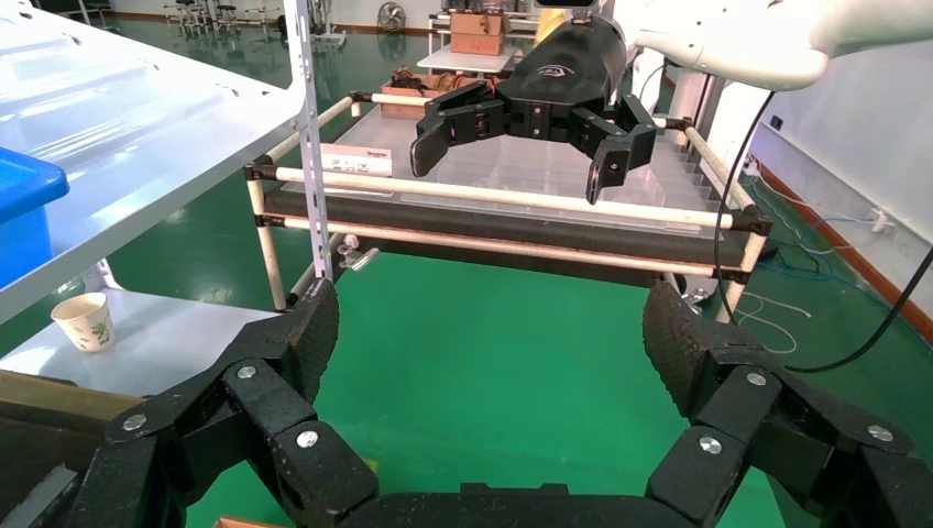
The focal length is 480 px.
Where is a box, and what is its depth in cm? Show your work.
Location: (481, 30)
Edges: (452, 32), (503, 35)
Size in pixels = √((503 − 452)² + (35 − 32)²) = 51 px
Real size ≈ 32.6 cm
Distance from the camera = focal length × real size / size in pixels = 480 × 32.6 / 51 = 306.8 cm
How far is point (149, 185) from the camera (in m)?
0.415
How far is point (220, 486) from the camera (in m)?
0.480
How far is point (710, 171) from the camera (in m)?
1.253
